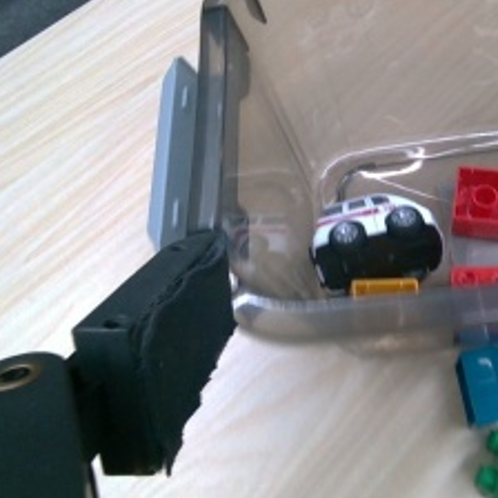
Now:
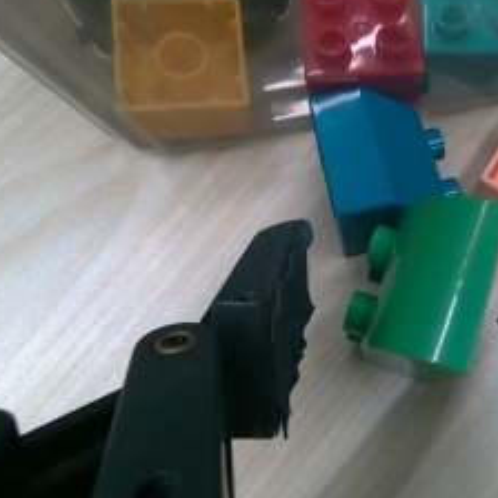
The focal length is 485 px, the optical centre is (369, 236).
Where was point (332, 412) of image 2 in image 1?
out of view
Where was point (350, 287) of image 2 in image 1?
[472, 449]
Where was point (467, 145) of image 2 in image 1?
out of view
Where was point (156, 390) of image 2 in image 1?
on the gripper
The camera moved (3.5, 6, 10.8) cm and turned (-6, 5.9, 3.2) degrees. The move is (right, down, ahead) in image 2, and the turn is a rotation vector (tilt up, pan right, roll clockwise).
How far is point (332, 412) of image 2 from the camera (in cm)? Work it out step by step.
In image 1: out of view, so can't triangulate
Depth ≈ 12.3 cm
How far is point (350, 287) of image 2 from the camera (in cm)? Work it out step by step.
In image 1: (472, 449)
Lens distortion: small
With the camera's turn undone = (472, 449) rotated by (6, -5.9, -3.2) degrees = (427, 384)
Parallax in y = 384 − 287 = 97 px
Pixels from centre = 384 − 236 = 148 px
Depth = (focal length × move down − pixels from centre × move ahead) ÷ parallax = (485 × 6 − 148 × 10.8) ÷ 97 = (2910 − 1598.4) ÷ 97 = 1311.6 ÷ 97 = 13.5 cm
